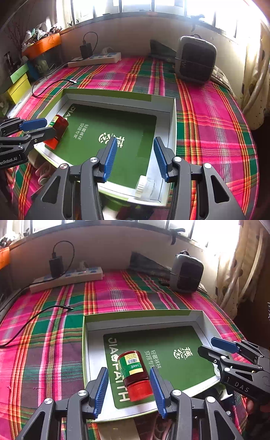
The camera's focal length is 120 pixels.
What's the distance from my viewpoint to the red cap at [139, 391]?
Answer:
Estimated at 11.3 cm.
What's the distance from my viewpoint to the shallow green-floored box at [199, 318]?
Answer:
Estimated at 24.3 cm.
What's the distance from my viewpoint to the surface at [61, 418]?
Answer:
Estimated at 5.4 cm.
What's the distance from my viewpoint to the surface at [115, 413]?
Answer:
Estimated at 11.1 cm.
What's the distance from my viewpoint to the surface at [114, 373]?
Answer:
Estimated at 14.7 cm.
What's the distance from my viewpoint to the surface at [75, 245]?
Answer:
Estimated at 31.4 cm.
Depth-wise, the surface at [131, 287] or the surface at [65, 428]: which comes first?
Answer:
I'd say the surface at [65, 428].
What depth would a depth sensor at the camera report for the surface at [160, 411]?
Answer:
The camera is 7.0 cm from the surface at [160, 411].
